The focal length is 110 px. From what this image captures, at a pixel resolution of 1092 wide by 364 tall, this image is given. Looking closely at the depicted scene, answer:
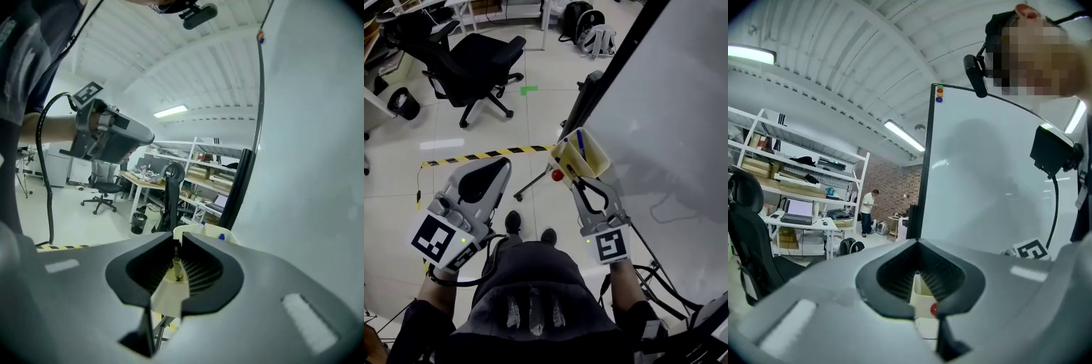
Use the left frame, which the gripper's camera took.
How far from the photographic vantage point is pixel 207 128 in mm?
2980

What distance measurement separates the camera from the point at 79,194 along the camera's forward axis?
1.65 m

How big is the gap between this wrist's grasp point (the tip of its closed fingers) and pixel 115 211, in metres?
2.07

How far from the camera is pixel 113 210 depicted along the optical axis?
5.601 ft

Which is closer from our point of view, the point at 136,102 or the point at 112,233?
the point at 112,233

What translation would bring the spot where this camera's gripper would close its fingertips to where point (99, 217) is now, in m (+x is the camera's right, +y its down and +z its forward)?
(-1.308, 0.519, 1.302)

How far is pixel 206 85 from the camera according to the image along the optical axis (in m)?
1.70

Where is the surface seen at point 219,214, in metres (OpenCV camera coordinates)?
(0.514, 0.444, 1.410)

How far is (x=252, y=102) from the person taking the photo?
162.4 cm

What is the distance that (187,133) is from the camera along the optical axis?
11.287 feet

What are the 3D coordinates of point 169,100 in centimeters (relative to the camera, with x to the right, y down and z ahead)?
(-34.0, -235.8, 265.1)

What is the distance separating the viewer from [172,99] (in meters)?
2.56

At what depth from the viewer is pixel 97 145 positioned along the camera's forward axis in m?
0.17

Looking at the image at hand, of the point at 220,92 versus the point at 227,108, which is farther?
the point at 227,108

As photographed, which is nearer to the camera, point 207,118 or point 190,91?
point 190,91

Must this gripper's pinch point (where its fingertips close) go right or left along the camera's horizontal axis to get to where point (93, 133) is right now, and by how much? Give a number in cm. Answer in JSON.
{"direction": "left", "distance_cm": 14.8}

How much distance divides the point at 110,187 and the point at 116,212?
0.48 m

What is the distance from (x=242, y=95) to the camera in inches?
62.05

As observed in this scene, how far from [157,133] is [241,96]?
8.594ft

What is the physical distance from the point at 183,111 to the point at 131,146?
3.48m

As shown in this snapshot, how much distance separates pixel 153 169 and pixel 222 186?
1596mm

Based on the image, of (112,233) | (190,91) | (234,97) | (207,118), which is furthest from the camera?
(207,118)

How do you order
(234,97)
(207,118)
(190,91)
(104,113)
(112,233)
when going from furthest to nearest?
(207,118) > (190,91) > (234,97) > (112,233) > (104,113)

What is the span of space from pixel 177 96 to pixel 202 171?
210.1 cm

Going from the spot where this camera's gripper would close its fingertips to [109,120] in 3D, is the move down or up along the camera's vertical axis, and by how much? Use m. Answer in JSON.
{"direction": "up", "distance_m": 0.161}

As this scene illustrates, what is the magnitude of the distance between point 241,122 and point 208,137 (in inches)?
39.78

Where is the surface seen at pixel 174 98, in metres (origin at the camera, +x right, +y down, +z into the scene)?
(-0.184, -2.283, 2.489)
